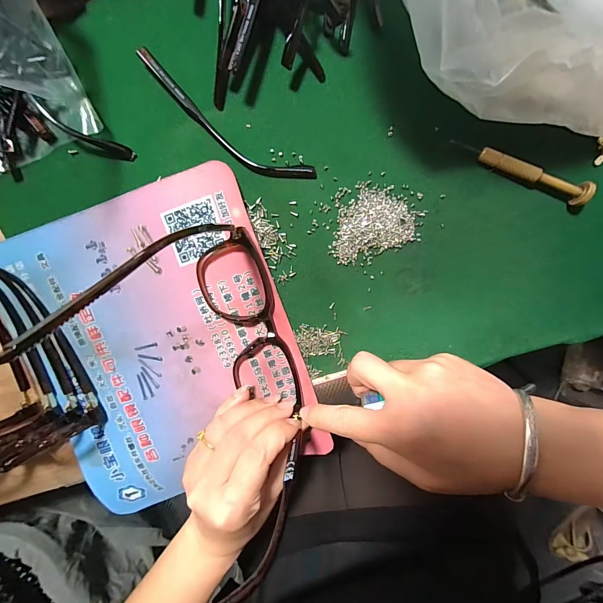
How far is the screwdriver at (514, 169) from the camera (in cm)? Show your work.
Edge pixels: (450, 143), (596, 192)
Real size across the line of sight: about 10.0 cm
Apparent size = sqrt((596 - 450)^2 + (192 - 143)^2) = 154 px
Focal length: about 310 px
Depth = focal length * real size / apparent size = 310 * 10.0 / 154 = 20.1 cm
